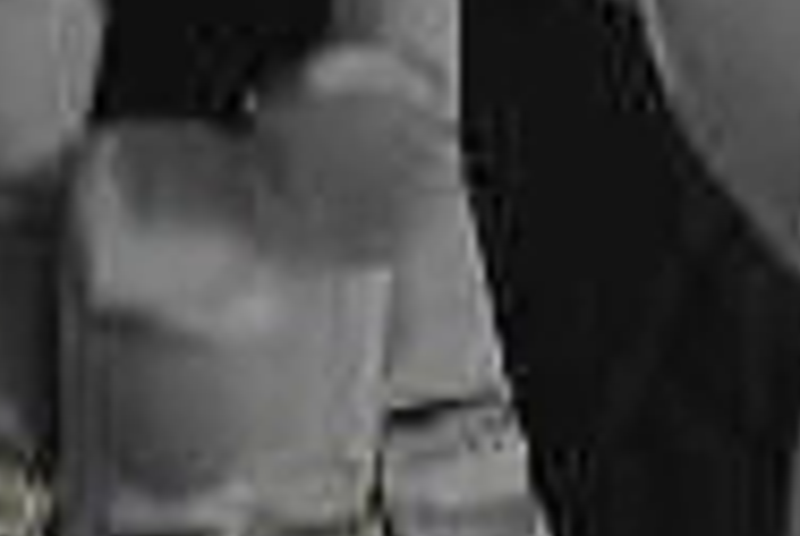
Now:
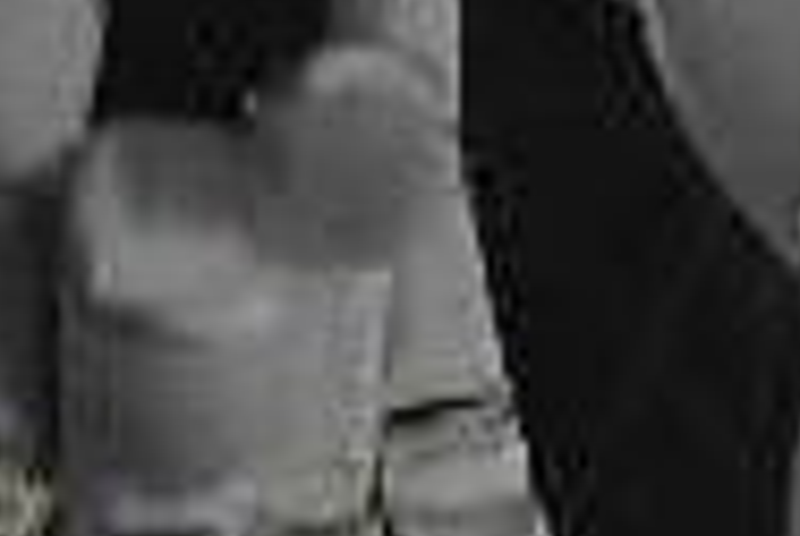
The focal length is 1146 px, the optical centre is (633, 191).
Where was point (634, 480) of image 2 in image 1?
[632, 481]
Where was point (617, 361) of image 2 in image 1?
[608, 365]
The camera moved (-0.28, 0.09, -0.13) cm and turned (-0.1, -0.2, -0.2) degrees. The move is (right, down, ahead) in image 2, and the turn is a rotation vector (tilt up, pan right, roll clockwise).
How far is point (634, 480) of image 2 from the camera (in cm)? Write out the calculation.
Same point in image 1: (632, 481)
Lens distortion: too large to triangulate
Depth by eye ≈ 70.8 cm
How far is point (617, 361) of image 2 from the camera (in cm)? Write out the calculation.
Same point in image 1: (608, 365)
Lens distortion: too large to triangulate
Depth by eye ≈ 71.9 cm
